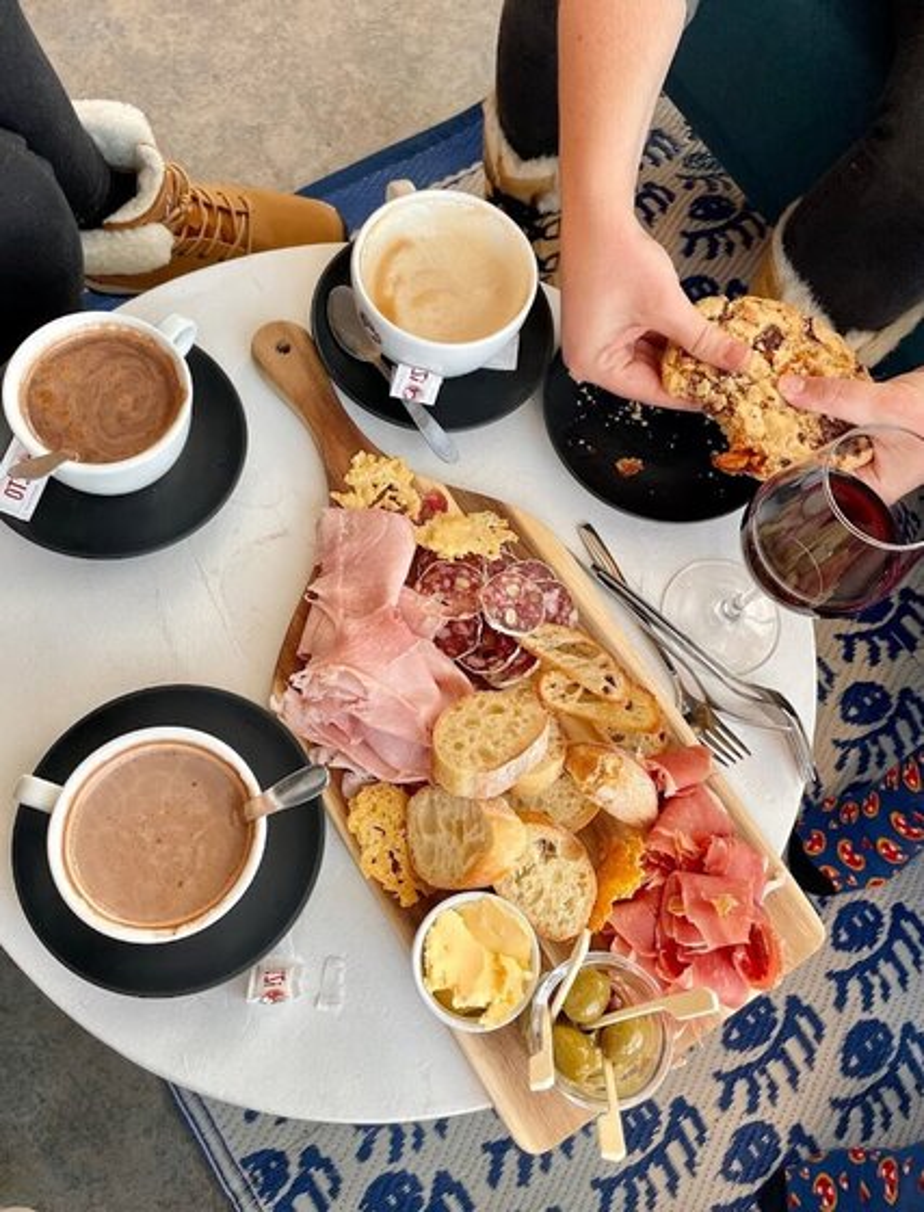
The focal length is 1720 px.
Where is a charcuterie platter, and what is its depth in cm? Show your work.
Location: (537, 700)
Endpoints: (252, 349), (726, 1005)
Size in pixels = sqrt((726 - 252)^2 + (1005 - 349)^2) = 809 px
Real size ≈ 44.0 cm
Distance = focal length * real size / size in pixels = 1720 * 44.0 / 809 = 93.5 cm
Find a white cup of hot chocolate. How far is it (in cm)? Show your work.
Location: (152, 834)
Endpoints: (48, 855), (265, 819)
Size in pixels = sqrt((265 - 48)^2 + (855 - 819)^2) = 220 px
Real size ≈ 11.0 cm
Distance = focal length * real size / size in pixels = 1720 * 11.0 / 220 = 86.0 cm
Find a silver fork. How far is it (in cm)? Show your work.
Location: (680, 682)
Endpoints: (581, 524), (734, 760)
Size in pixels = sqrt((734 - 581)^2 + (760 - 524)^2) = 281 px
Real size ≈ 16.0 cm
Distance = focal length * real size / size in pixels = 1720 * 16.0 / 281 = 97.9 cm
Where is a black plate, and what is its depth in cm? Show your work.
Location: (249, 910)
Endpoints: (111, 990), (249, 702)
Size in pixels = sqrt((249 - 111)^2 + (990 - 702)^2) = 319 px
Real size ≈ 16.5 cm
Distance = focal length * real size / size in pixels = 1720 * 16.5 / 319 = 89.0 cm
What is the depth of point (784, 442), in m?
0.973
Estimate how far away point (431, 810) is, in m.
0.915
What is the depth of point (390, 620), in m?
0.932
